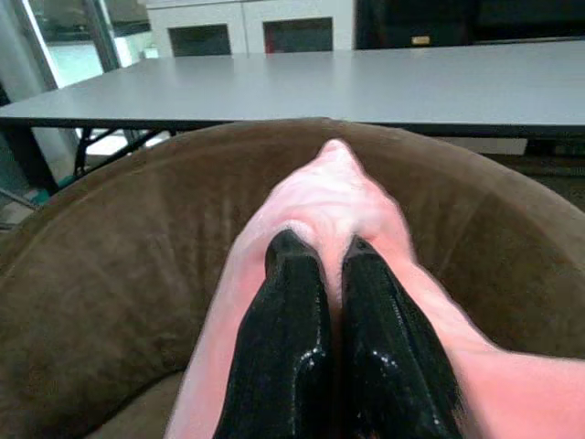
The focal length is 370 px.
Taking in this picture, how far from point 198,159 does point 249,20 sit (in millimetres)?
801

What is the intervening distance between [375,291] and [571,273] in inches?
14.65

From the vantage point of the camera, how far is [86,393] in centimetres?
52.6

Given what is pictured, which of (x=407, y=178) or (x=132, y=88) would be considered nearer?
(x=407, y=178)

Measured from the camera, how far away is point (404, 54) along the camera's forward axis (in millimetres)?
995

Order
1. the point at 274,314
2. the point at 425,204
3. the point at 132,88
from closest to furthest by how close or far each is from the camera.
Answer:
1. the point at 274,314
2. the point at 425,204
3. the point at 132,88

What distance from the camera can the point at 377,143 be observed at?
51.7 centimetres

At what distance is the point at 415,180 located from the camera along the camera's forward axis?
47.5 centimetres

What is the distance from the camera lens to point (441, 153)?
1.599 feet

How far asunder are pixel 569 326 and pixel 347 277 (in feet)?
1.156

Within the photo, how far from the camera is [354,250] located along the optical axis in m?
0.084

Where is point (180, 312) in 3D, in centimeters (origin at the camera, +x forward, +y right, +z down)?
(56.7, -17.4, 14.8)

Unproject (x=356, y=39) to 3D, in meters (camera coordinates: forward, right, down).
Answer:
(1.124, 0.195, -0.542)

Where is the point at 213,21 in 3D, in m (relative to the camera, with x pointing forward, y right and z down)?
(1.188, -0.260, -0.634)

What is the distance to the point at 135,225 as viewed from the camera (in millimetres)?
538

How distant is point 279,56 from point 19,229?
2.836 feet

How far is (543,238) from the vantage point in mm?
377

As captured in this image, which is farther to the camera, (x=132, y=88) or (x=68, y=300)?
(x=132, y=88)

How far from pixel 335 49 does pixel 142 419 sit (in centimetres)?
105.6

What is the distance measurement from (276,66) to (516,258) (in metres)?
0.814

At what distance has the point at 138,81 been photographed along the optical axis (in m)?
0.991

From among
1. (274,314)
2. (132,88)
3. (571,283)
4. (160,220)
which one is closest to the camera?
(274,314)

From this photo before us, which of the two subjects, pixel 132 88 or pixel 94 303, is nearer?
pixel 94 303
